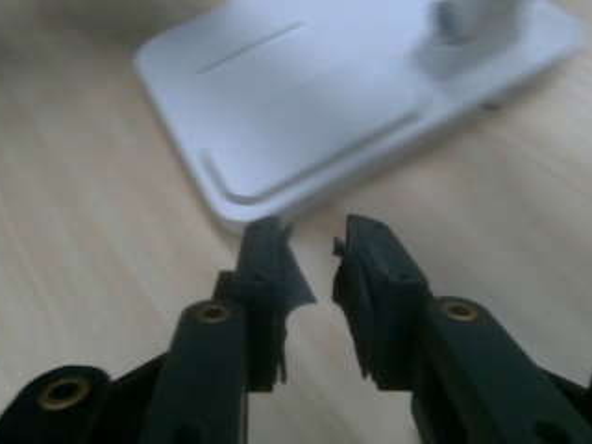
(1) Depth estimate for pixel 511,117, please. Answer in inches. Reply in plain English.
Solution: The estimated depth of pixel 511,117 from the camera is 7.2in.
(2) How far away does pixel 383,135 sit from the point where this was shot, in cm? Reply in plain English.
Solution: Looking through the camera, pixel 383,135 is about 17.2cm away.
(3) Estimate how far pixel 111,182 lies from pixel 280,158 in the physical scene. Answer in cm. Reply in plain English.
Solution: The segment joining pixel 280,158 and pixel 111,182 has a length of 8.5cm.
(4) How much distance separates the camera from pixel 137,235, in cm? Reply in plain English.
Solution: The distance between the lens and pixel 137,235 is 17.7cm.
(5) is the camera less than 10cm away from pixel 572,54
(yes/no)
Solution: No
